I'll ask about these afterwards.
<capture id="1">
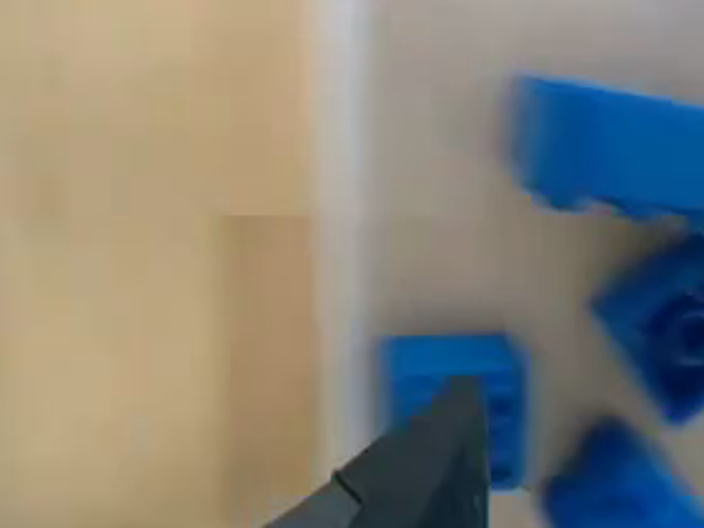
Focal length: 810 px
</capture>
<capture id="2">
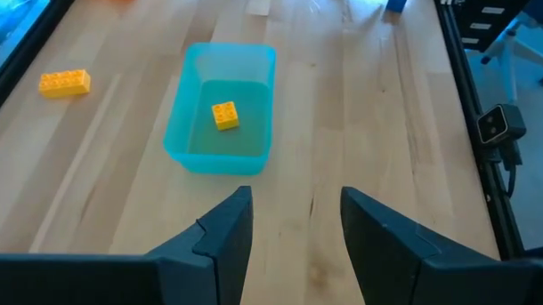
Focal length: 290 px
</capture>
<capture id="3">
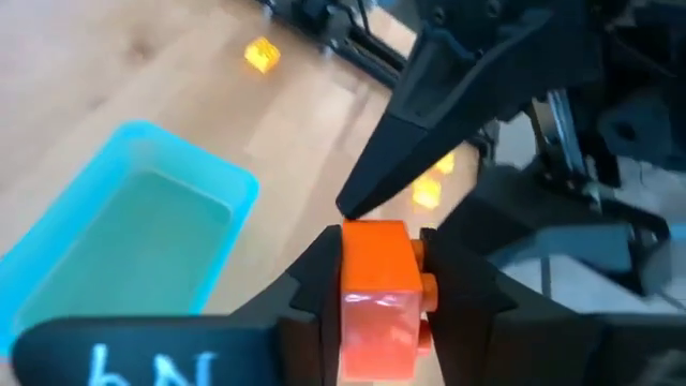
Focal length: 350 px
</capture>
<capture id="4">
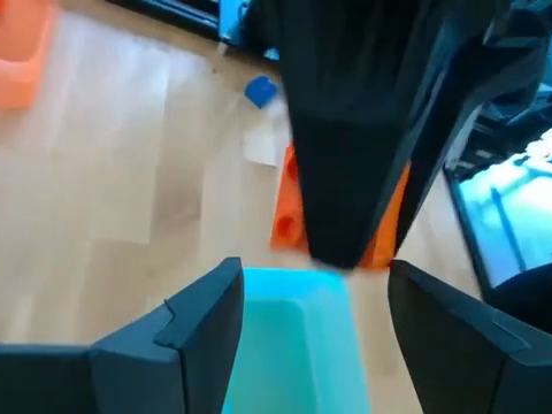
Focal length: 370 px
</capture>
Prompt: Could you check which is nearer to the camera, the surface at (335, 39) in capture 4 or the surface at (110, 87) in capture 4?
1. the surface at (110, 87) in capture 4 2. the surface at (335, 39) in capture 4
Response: 2

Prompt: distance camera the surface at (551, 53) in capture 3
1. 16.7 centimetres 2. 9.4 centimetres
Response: 2

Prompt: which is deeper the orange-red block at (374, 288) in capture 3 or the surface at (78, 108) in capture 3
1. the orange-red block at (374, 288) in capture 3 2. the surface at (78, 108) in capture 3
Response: 2

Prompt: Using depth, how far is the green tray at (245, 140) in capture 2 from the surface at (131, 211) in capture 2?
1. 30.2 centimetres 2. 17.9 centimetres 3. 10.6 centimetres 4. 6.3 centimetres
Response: 2

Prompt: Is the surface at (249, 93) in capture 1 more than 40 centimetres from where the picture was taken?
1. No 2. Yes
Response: 1

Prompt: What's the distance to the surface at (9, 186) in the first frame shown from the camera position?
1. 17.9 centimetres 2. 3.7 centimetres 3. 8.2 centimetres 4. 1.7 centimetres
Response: 1

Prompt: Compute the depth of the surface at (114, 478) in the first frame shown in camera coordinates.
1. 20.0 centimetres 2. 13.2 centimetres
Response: 1

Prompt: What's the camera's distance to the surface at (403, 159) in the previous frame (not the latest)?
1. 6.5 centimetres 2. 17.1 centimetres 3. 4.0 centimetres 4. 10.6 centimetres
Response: 4

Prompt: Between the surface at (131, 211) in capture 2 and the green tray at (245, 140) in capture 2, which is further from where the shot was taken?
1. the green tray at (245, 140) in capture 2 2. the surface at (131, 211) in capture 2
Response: 1

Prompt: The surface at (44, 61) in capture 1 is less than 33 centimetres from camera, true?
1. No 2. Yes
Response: 2

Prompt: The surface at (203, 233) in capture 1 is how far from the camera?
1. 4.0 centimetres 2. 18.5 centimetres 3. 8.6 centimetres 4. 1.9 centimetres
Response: 2

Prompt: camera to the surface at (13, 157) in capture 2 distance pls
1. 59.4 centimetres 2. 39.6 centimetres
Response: 2

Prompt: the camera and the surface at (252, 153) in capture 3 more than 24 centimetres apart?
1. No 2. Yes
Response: 2

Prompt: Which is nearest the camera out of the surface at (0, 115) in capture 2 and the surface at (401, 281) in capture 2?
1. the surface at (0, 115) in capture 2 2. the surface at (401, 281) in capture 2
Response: 2

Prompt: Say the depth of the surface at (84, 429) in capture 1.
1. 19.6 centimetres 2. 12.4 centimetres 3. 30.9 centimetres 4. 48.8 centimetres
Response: 1

